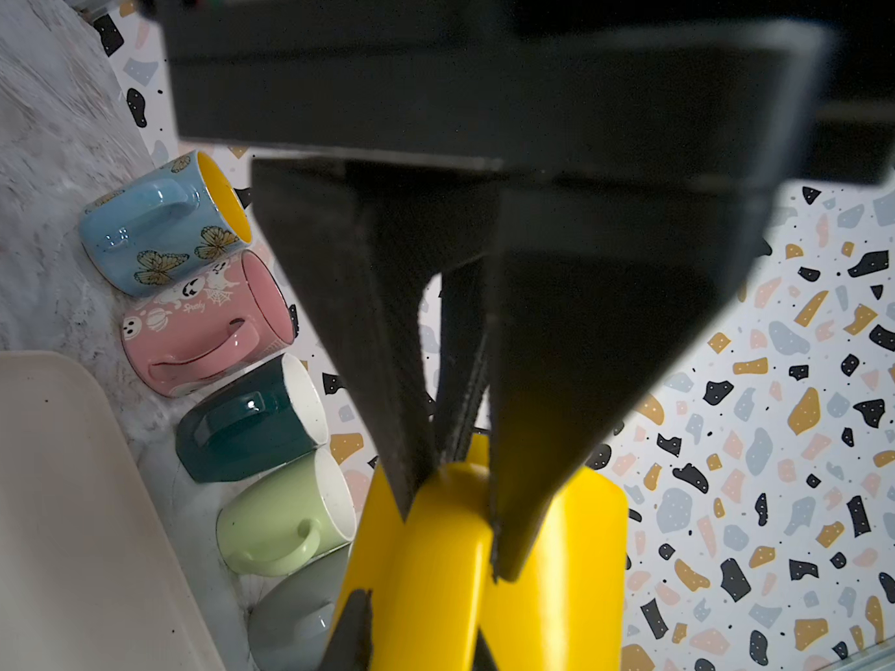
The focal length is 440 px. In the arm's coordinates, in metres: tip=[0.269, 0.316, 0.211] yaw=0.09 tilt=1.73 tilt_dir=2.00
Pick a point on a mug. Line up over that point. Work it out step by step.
Mug: pixel (288, 520)
Going straight down, the gripper lands at: (401, 610)
Gap right in the image ~ 0.044 m (measured parallel to the ground, though from here the point appears left of the landing spot)
Gap up in the image ~ 0.256 m
Image right, in the arm's axes = (cos(yaw), sin(yaw)) = (cos(0.09), sin(0.09)) = (0.996, 0.090)
Image up, in the arm's axes = (-sin(yaw), cos(yaw)) = (-0.090, 0.996)
Move = gap right * image right + gap up * image up = 0.044 * (0.996, 0.090) + 0.256 * (-0.090, 0.996) = (0.021, 0.259) m
Goal = tip + move = (0.269, 0.316) + (0.021, 0.259) = (0.290, 0.575) m
Distance to move = sqrt(0.021**2 + 0.259**2) = 0.260 m
Lined up before the move (within 0.02 m)? 0.260 >= 0.02, so no
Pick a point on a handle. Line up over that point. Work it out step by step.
Handle: pixel (241, 344)
Going straight down, the gripper lands at: (401, 610)
Gap right in the image ~ -0.089 m
Gap up in the image ~ 0.236 m
Image right, in the arm's axes = (cos(yaw), sin(yaw)) = (cos(0.09), sin(0.09)) = (0.996, 0.090)
Image up, in the arm's axes = (-sin(yaw), cos(yaw)) = (-0.090, 0.996)
Move = gap right * image right + gap up * image up = -0.089 * (0.996, 0.090) + 0.236 * (-0.090, 0.996) = (-0.110, 0.227) m
Goal = tip + move = (0.269, 0.316) + (-0.110, 0.227) = (0.159, 0.543) m
Distance to move = sqrt((-0.110)**2 + 0.227**2) = 0.252 m
Lined up before the move (within 0.02 m)? 0.252 >= 0.02, so no
